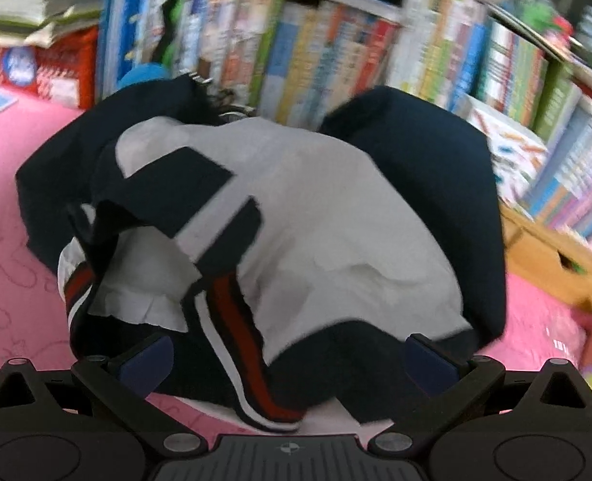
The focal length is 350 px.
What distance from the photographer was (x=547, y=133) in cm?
35.8

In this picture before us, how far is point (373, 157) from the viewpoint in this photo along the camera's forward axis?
306mm

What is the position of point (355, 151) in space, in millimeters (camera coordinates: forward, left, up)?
(251, -43, 64)

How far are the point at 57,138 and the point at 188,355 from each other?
0.258 m

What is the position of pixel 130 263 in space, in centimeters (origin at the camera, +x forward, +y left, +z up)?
(23.3, 11.6, -1.6)

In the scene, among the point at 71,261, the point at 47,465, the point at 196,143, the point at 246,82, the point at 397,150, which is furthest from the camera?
the point at 246,82

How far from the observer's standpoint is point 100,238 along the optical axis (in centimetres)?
18.4

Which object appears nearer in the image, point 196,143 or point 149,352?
point 149,352

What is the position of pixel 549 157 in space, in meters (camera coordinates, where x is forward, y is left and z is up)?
(0.363, -0.320, 0.107)

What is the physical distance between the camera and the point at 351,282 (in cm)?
20.7

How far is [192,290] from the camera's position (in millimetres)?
192

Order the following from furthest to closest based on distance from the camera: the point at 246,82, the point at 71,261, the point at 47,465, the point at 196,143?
the point at 246,82 → the point at 71,261 → the point at 196,143 → the point at 47,465

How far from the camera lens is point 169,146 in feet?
0.648

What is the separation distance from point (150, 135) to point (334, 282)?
0.148 meters

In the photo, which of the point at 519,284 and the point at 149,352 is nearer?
the point at 149,352

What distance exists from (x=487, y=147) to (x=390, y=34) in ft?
0.502

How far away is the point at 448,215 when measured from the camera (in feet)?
0.905

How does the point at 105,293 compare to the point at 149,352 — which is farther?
the point at 105,293

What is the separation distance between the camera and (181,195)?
0.154 meters

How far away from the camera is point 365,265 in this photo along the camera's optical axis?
0.220 m

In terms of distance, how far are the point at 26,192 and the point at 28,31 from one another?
204mm

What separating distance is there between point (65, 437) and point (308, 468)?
43 mm

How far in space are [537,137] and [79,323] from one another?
0.492 m
